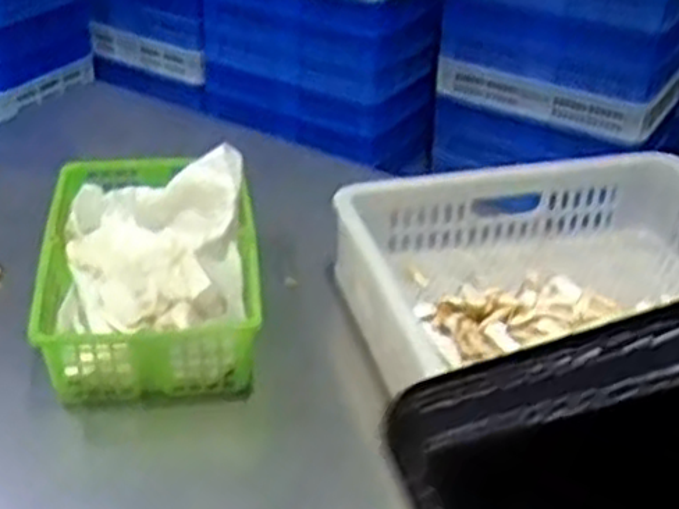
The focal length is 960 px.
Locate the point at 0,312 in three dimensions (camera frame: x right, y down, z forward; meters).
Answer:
(-0.357, 0.061, 1.009)

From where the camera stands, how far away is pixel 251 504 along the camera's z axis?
76.9 cm

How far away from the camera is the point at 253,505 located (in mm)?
769

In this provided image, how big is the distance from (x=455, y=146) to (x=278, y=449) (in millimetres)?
2216

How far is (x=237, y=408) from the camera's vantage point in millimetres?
868

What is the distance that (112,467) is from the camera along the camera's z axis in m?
0.780

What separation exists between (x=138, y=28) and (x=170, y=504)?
2321 millimetres

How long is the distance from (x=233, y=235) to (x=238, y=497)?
28.8 cm

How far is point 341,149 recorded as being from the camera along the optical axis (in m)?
2.931

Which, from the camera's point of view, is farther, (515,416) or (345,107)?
(345,107)

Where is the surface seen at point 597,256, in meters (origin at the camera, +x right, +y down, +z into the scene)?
(0.307, 0.002, 1.138)

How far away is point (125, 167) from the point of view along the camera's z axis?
3.581ft

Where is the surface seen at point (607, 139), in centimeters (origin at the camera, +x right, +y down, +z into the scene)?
(75.5, -32.4, 269.3)

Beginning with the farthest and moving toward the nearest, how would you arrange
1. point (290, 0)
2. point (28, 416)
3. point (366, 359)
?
point (290, 0) > point (366, 359) > point (28, 416)

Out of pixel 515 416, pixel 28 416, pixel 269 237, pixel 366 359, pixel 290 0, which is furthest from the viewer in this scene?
pixel 290 0

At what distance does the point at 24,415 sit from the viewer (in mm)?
825

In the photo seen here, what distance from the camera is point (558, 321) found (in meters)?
0.943

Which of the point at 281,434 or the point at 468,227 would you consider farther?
the point at 468,227

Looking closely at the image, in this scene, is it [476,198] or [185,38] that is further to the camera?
[185,38]

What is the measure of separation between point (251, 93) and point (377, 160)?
0.437 metres

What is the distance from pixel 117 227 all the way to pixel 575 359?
808 millimetres

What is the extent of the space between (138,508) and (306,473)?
0.145 metres

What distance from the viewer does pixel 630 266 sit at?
1.130m
